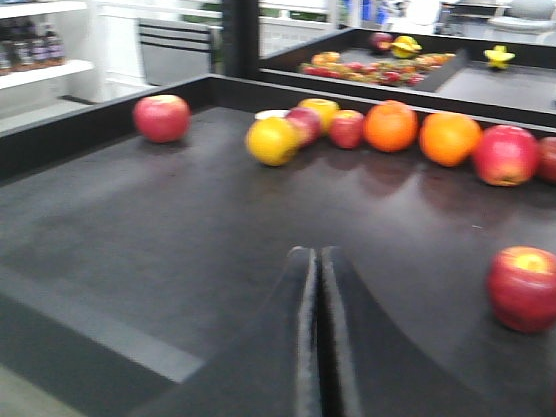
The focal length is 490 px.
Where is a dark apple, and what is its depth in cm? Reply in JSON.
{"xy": [530, 281], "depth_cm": 46.3}
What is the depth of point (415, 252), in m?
0.62
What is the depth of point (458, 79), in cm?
144.5
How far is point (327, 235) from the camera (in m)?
0.65
